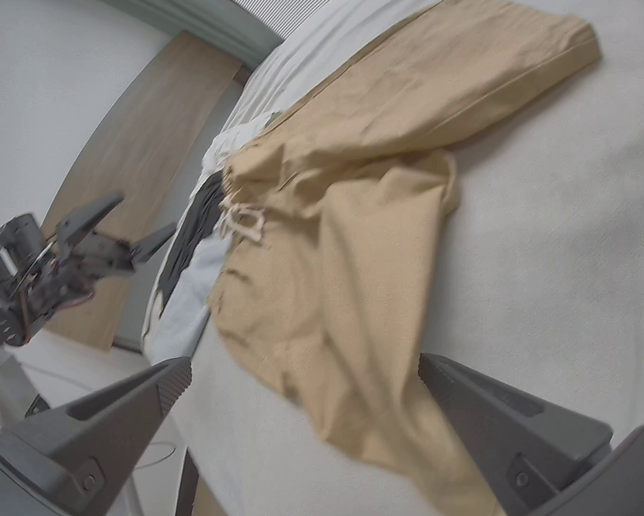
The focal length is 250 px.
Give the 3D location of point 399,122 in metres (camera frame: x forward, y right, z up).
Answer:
(0.145, 0.052, 0.087)

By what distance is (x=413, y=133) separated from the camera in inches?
5.62

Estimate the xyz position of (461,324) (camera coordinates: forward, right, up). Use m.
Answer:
(0.124, 0.076, -0.037)

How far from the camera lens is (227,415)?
0.240 metres

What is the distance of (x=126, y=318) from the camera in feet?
2.383

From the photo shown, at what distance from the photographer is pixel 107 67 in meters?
0.673

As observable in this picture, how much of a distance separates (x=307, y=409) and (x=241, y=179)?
283 mm

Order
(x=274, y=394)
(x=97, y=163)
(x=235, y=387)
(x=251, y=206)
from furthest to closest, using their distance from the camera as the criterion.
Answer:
1. (x=97, y=163)
2. (x=251, y=206)
3. (x=235, y=387)
4. (x=274, y=394)

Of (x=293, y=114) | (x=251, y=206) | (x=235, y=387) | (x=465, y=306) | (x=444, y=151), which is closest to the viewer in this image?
(x=465, y=306)

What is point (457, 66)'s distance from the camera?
168 millimetres

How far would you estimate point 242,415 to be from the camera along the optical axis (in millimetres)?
223

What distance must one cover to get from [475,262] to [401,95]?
179 mm

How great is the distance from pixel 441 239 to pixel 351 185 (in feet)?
0.244

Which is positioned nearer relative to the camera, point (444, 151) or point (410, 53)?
point (444, 151)

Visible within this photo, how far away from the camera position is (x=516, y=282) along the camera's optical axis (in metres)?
0.109

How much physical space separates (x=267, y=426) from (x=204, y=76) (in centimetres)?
137.0

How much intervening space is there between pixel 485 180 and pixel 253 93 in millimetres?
951

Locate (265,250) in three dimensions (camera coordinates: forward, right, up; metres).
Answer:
(0.301, -0.070, 0.009)

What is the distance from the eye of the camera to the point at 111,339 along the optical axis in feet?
2.176

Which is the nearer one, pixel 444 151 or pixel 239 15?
pixel 444 151

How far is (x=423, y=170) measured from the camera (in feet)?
0.507

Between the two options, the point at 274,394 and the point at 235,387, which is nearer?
the point at 274,394

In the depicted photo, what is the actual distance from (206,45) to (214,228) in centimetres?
123.1
